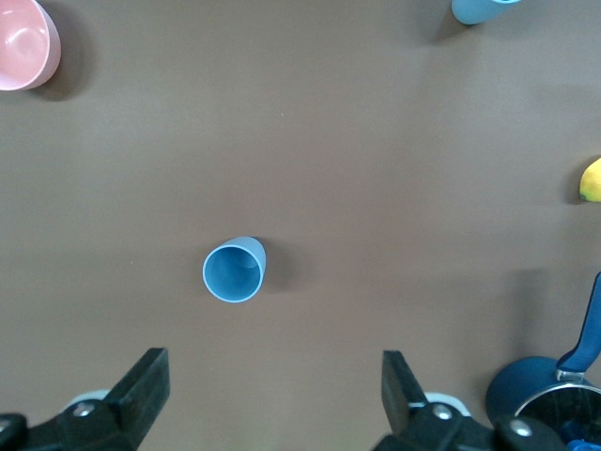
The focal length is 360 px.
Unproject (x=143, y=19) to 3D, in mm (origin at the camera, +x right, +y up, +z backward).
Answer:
(-227, 295, -511)

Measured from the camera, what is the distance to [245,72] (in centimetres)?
51.9

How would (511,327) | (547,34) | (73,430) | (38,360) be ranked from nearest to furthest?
1. (73,430)
2. (547,34)
3. (511,327)
4. (38,360)

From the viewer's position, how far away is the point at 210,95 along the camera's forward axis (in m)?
0.53

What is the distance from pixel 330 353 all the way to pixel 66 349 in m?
0.45

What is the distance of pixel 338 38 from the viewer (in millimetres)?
505

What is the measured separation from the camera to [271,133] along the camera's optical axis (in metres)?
0.53

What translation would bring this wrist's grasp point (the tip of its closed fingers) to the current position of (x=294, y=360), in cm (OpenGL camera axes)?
(-0.3, -16.1, -43.8)

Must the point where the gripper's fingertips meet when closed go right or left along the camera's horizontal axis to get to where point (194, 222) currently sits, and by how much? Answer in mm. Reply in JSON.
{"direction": "left", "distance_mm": 157}

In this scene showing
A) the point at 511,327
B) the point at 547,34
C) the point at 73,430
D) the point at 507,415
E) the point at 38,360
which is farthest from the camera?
the point at 38,360

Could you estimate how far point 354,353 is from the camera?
59.5cm

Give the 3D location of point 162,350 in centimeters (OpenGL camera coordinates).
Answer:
(-5.7, -5.1, -14.8)

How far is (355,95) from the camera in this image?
1.701ft

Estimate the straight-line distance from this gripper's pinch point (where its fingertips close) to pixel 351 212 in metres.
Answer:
0.40

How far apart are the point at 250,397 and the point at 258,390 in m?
0.02

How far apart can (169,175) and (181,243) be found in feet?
0.35

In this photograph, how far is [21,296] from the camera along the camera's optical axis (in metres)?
0.60

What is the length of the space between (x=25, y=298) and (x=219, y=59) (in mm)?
503

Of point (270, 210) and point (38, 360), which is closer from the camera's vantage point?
point (270, 210)

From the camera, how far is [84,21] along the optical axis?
515mm

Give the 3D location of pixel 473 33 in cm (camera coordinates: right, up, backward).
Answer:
(23.6, 26.7, -49.6)

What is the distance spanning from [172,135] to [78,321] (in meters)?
0.35

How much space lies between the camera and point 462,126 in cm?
52.0

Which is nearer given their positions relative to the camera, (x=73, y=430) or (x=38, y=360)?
(x=73, y=430)

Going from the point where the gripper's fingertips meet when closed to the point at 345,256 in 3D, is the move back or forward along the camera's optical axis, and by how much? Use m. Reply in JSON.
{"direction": "forward", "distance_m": 0.400}

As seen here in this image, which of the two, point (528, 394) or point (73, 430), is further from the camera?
point (528, 394)

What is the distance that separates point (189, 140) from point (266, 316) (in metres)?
0.30
